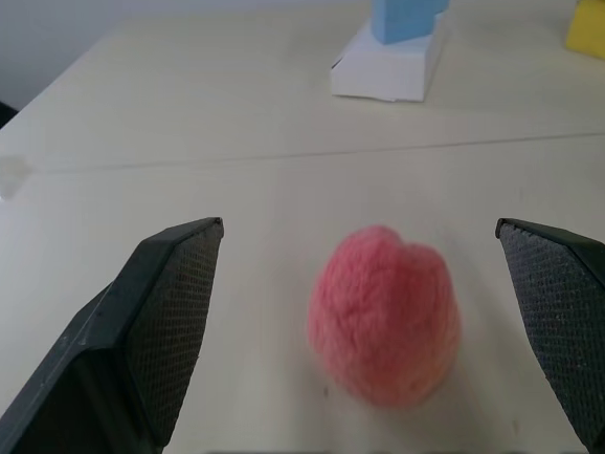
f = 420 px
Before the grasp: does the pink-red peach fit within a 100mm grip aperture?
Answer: yep
